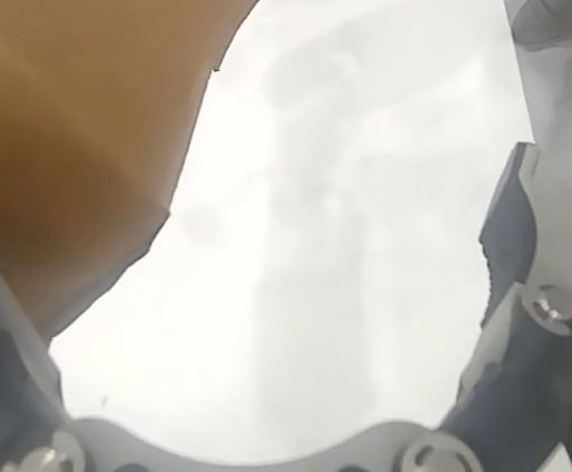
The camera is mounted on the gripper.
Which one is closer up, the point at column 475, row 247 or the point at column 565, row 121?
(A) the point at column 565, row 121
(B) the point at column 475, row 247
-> (B)
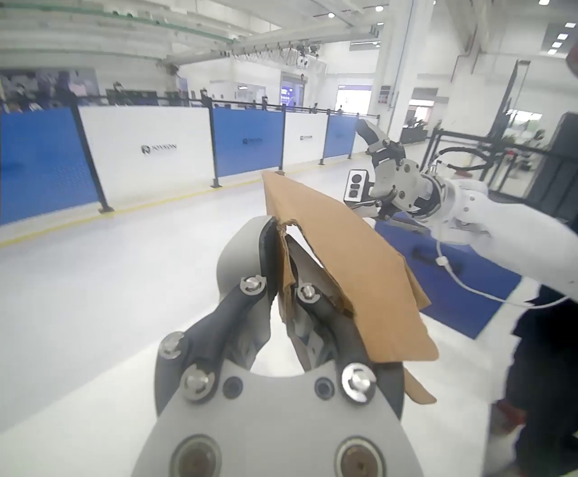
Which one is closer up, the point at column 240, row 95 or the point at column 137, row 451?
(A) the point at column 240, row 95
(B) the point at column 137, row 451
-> (B)
